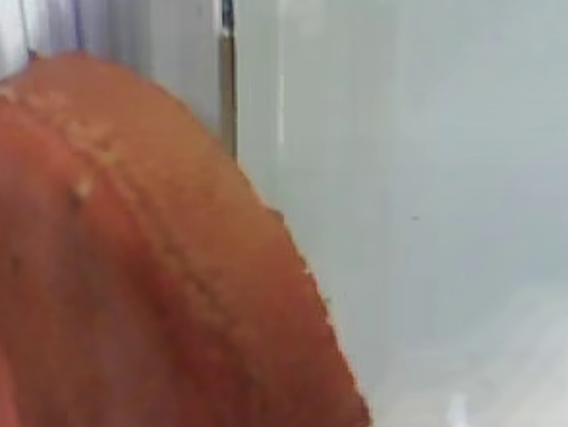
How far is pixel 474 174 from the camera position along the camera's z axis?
7.08 inches

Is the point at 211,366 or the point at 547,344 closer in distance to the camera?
the point at 211,366

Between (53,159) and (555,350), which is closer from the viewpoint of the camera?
(53,159)

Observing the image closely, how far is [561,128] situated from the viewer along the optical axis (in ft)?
0.581

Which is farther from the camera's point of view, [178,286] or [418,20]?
[418,20]

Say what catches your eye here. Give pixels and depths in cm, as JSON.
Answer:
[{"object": "bun halves", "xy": [134, 422], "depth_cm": 11.3}]

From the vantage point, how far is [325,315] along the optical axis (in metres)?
0.107

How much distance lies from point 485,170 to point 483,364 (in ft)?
0.140

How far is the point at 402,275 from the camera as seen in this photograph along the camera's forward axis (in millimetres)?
188

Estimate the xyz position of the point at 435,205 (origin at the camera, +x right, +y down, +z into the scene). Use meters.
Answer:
(0.028, -0.001, 0.182)

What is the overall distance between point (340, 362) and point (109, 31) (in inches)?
3.30

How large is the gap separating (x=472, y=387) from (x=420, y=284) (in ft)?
0.090

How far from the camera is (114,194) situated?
10.3 cm

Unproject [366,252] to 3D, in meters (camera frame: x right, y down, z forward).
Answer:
(0.016, 0.008, 0.185)

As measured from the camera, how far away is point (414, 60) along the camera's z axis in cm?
17.0

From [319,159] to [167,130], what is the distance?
0.071 meters

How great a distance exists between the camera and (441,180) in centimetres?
18.0

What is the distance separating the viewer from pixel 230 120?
6.76 inches
